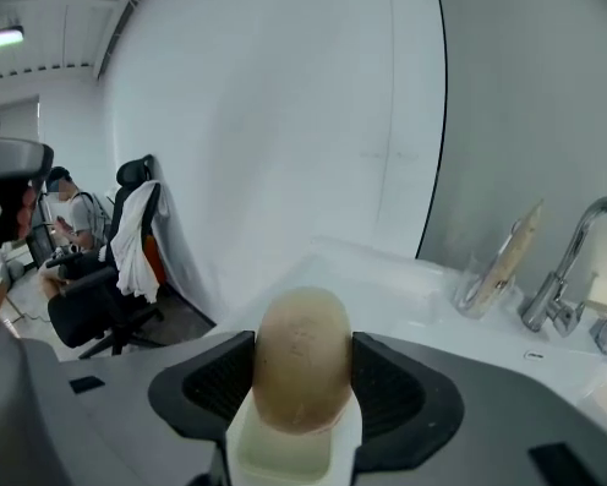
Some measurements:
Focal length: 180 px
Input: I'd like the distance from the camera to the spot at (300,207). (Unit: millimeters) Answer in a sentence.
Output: The spot at (300,207) lies at roughly 444 millimeters from the camera.
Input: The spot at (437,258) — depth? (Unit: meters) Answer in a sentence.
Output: The camera sees the spot at (437,258) at a depth of 0.46 meters.
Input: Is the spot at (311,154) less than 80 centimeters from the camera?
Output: Yes.
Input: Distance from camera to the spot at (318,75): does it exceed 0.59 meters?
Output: No.
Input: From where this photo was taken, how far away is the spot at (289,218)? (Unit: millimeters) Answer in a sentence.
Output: The camera is separated from the spot at (289,218) by 471 millimeters.
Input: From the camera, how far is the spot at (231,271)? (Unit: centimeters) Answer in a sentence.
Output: The z-distance from the camera to the spot at (231,271) is 71 centimeters.
